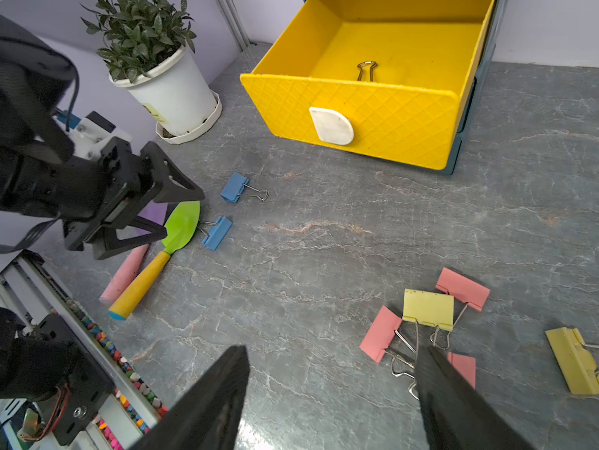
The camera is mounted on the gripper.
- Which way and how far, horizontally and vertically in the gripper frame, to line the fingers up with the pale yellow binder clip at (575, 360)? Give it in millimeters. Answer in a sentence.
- Aligning the claw with the pale yellow binder clip at (575, 360) in the gripper's frame takes 223 mm to the right and 122 mm down.
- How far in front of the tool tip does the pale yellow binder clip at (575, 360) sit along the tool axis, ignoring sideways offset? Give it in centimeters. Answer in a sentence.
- For the fingertips to be even with the pale yellow binder clip at (575, 360), the arm must advance 9 cm.
